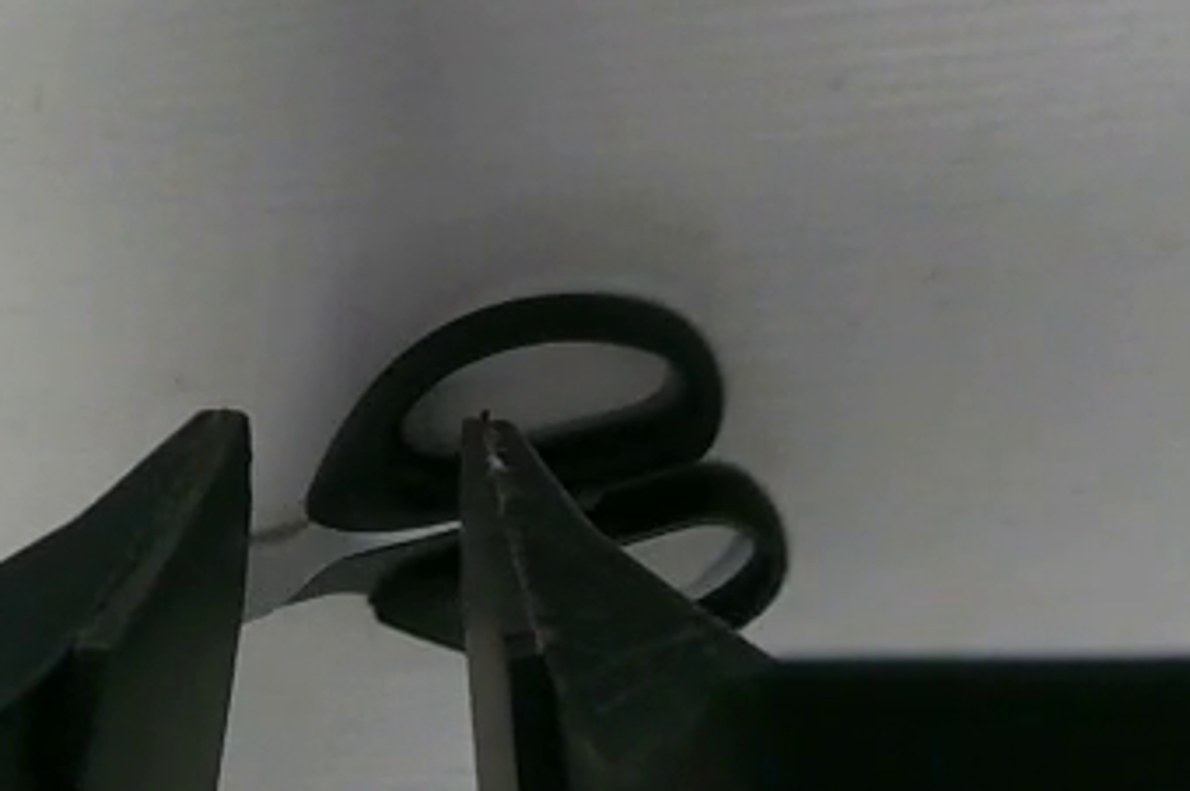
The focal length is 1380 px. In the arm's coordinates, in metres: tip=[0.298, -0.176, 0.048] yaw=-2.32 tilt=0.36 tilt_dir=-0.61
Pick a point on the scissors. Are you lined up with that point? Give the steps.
Scissors: pixel (376, 533)
Where the gripper would land: (377, 272)
Offset right in the picture ≈ 0.000 m
Offset up in the picture ≈ -0.041 m
Picture right, in the arm's axes = (cos(yaw), sin(yaw)) = (cos(-2.32), sin(-2.32)) = (-0.681, -0.732)
Picture up, in the arm's axes = (-sin(yaw), cos(yaw)) = (0.732, -0.681)
Move = offset right * picture right + offset up * picture up = 0.000 * (-0.681, -0.732) + (-0.041) * (0.732, -0.681) = (-0.030, 0.028) m
Target = tip + move = (0.298, -0.176) + (-0.030, 0.028) = (0.268, -0.148) m
Length of the move = sqrt((-0.030)^2 + 0.028^2) = 0.041 m
Lined up (within 0.02 m)? 0.041 >= 0.02, so no
